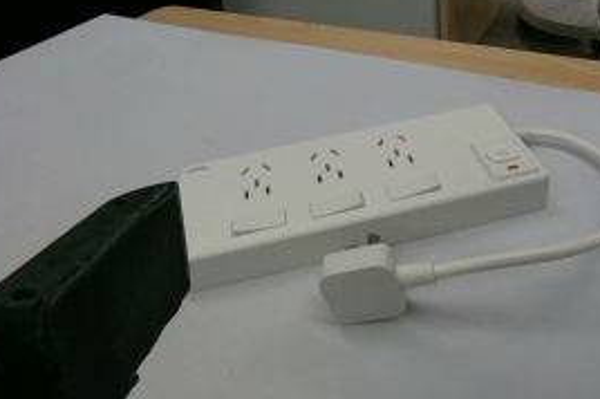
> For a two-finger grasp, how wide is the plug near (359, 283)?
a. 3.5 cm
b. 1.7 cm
a
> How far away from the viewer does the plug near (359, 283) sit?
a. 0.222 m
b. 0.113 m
a
